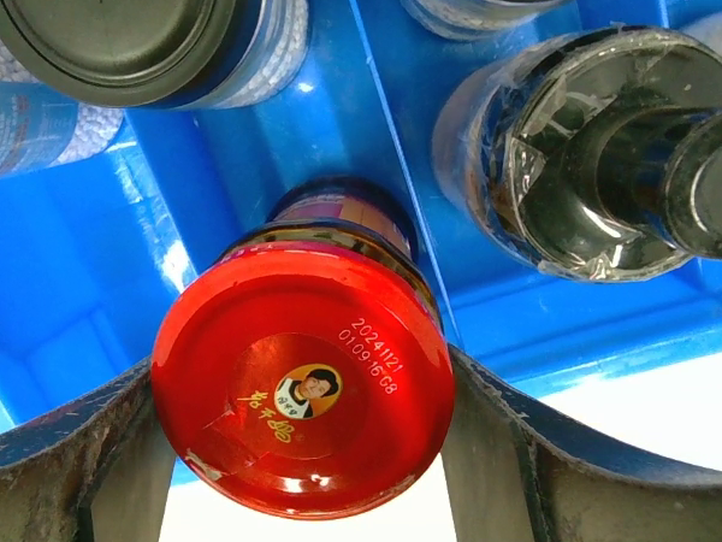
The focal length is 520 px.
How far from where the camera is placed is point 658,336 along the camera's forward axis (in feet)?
0.543

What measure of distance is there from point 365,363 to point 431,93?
0.153m

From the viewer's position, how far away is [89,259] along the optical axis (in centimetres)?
24.5

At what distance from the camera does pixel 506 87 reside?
12.9cm

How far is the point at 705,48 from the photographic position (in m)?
0.112

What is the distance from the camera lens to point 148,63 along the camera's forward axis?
0.377 ft

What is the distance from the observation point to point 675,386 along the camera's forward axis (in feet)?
0.865

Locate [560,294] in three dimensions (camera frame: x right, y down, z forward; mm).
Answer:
(78, 9, 211)

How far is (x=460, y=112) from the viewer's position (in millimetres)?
169

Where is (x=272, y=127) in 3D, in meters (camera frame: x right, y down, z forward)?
(-0.039, -0.063, 0.226)

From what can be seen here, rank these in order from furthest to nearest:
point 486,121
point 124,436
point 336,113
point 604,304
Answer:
point 336,113 > point 604,304 > point 486,121 > point 124,436

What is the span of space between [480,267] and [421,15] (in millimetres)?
110

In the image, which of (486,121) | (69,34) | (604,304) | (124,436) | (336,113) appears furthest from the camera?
(336,113)

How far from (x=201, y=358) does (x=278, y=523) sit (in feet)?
0.773

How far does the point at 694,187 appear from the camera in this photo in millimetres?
87

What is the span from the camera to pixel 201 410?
0.303 ft

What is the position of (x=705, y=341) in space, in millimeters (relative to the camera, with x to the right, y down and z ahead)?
(104, 21, 164)

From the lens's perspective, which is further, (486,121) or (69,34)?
(486,121)

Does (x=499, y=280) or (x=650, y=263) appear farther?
(x=499, y=280)

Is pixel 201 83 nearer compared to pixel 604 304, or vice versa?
pixel 201 83

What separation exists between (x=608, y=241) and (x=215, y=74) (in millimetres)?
100

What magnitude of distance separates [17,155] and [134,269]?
3.64 inches

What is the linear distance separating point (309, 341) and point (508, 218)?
0.056 metres
